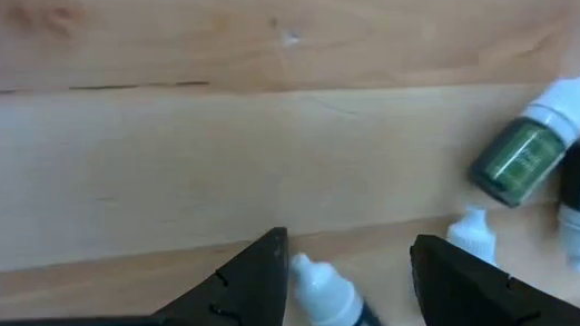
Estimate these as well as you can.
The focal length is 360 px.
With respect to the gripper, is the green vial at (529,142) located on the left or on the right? For the green vial at (529,142), it's right.
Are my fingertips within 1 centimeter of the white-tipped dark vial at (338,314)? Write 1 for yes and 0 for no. 0
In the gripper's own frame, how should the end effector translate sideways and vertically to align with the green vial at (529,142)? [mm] The gripper should go 51 millimeters right and 30 millimeters up.
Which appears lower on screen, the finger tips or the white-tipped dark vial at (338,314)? The white-tipped dark vial at (338,314) is lower in the image.
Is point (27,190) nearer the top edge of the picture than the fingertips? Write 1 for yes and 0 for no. 1.
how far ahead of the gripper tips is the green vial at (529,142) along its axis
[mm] Around 7 millimeters forward.
